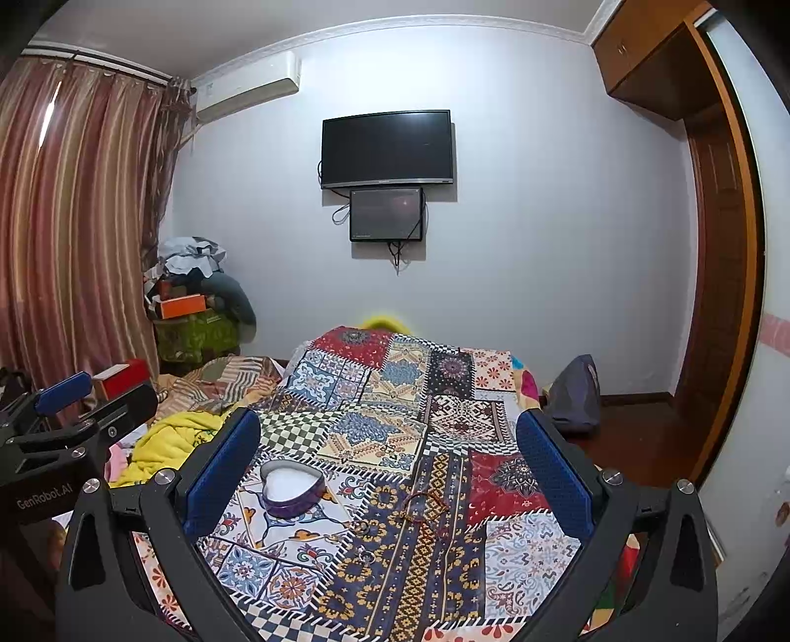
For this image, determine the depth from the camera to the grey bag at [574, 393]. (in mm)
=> Close to 1376 mm.
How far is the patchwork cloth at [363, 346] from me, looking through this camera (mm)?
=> The depth is 1010 mm.
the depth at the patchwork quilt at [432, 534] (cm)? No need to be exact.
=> I'd say 35 cm.
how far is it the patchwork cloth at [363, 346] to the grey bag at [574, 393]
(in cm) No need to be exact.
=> That's roughly 118 cm.
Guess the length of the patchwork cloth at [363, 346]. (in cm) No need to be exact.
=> About 22 cm.
